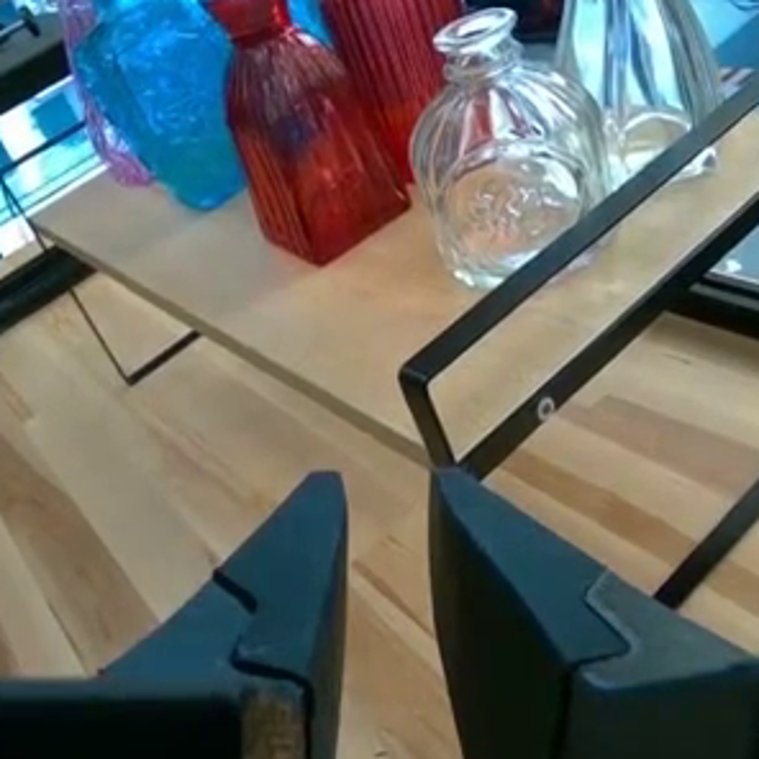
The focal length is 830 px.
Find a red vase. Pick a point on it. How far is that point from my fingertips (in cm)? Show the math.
Where the fingertips would meet: pixel (385, 504), depth ≈ 10.9 cm
Red vase: pixel (326, 191), depth ≈ 33.9 cm
Forward = object depth - fingertip depth = 33.9 - 10.9 = 23.0 cm
Right of the fingertips ≈ -0.2 cm
Down from the fingertips ≈ -8.9 cm
Straight-line distance = √(forward² + right² + down²) = √(23.0² + (-0.2)² + (-8.9)²) = 24.7 cm
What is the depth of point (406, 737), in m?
0.333
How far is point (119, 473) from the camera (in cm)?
54.1
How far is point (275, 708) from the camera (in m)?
0.044
